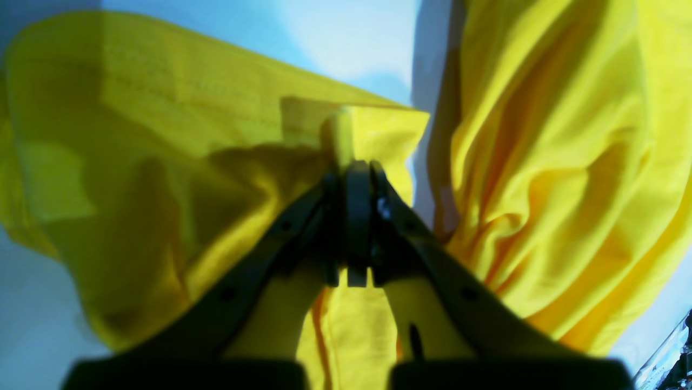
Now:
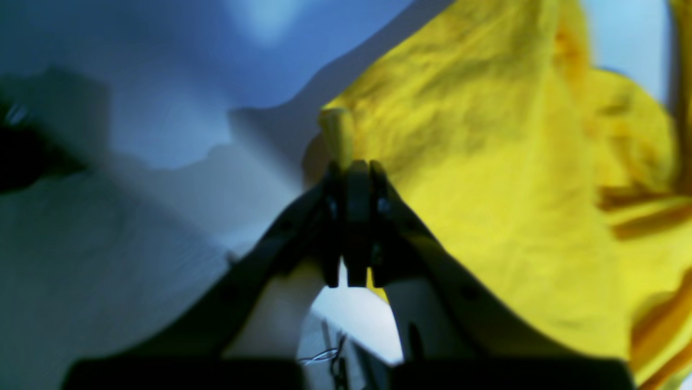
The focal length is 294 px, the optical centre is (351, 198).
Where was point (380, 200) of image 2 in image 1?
on the gripper
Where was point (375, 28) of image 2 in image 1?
out of view
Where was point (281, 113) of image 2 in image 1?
out of view
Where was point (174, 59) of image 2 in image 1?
out of view
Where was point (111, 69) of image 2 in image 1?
out of view
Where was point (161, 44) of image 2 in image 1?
out of view
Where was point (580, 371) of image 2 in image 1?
on the gripper
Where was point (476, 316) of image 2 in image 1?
on the gripper
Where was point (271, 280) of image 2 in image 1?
on the gripper
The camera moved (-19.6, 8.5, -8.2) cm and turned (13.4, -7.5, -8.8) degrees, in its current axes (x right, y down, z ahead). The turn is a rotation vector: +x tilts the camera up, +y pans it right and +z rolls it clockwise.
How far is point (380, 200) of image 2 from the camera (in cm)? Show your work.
Same point in image 1: it moves with the camera, so can't triangulate
Depth ≈ 9.7 cm
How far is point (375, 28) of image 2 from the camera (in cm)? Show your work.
Same point in image 1: out of view, so can't triangulate
Depth ≈ 16.1 cm
